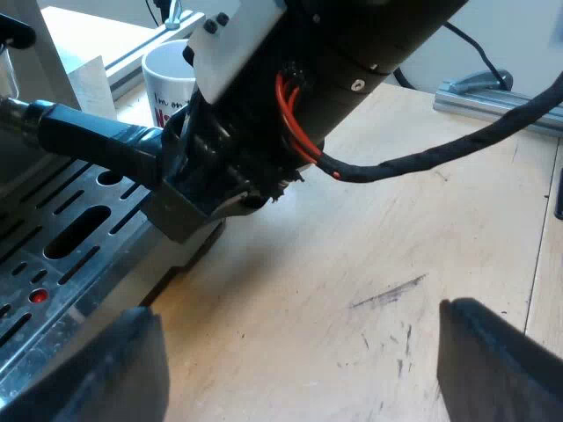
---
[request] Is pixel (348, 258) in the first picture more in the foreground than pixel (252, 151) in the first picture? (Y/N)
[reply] N
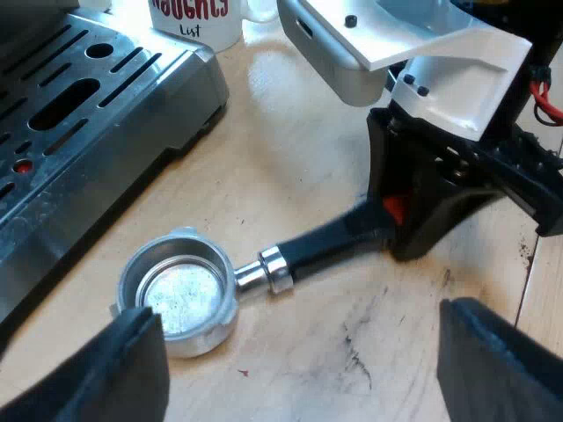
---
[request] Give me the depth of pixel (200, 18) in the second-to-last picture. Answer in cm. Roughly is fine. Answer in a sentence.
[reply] Judging by eye, pixel (200, 18) in the second-to-last picture is 70 centimeters from the camera.
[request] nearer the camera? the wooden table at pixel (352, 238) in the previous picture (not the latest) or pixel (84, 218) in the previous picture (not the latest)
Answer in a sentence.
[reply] Of pixel (84, 218) in the previous picture (not the latest) and the wooden table at pixel (352, 238) in the previous picture (not the latest), the one nearer the lens is pixel (84, 218) in the previous picture (not the latest).
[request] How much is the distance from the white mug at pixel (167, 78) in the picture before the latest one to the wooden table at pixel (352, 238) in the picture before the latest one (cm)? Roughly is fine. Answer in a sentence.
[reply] The 3D distance between the white mug at pixel (167, 78) in the picture before the latest one and the wooden table at pixel (352, 238) in the picture before the latest one comes to 20 centimeters.
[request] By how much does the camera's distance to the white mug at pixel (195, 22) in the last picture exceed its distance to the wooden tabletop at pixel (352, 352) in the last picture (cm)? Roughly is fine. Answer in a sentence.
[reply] Along the optical axis, the white mug at pixel (195, 22) in the last picture is offset behind the wooden tabletop at pixel (352, 352) in the last picture by 15 centimeters.
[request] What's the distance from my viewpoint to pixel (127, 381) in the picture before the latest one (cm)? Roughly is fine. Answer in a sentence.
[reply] Pixel (127, 381) in the picture before the latest one appears at a camera distance of 9 centimeters.
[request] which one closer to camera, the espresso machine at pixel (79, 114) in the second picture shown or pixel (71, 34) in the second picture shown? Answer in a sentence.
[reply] Comparing the espresso machine at pixel (79, 114) in the second picture shown and pixel (71, 34) in the second picture shown, the smaller distance from the camera belongs to the espresso machine at pixel (79, 114) in the second picture shown.
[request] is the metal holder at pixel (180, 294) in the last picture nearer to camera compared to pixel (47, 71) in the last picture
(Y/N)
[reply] Y
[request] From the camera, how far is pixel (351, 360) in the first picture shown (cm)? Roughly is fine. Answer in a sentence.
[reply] The camera is separated from pixel (351, 360) in the first picture shown by 36 centimeters.
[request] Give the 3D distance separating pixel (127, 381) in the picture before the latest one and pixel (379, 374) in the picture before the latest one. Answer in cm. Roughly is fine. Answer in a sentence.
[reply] Measured in 3D, the distance from pixel (127, 381) in the picture before the latest one to pixel (379, 374) in the picture before the latest one is 28 centimeters.
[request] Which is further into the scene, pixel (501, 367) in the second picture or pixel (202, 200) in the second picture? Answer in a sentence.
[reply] Of pixel (501, 367) in the second picture and pixel (202, 200) in the second picture, the one farther from the camera is pixel (202, 200) in the second picture.
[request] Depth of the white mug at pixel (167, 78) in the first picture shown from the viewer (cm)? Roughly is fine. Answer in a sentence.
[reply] The photo places the white mug at pixel (167, 78) in the first picture shown at a depth of 45 centimeters.
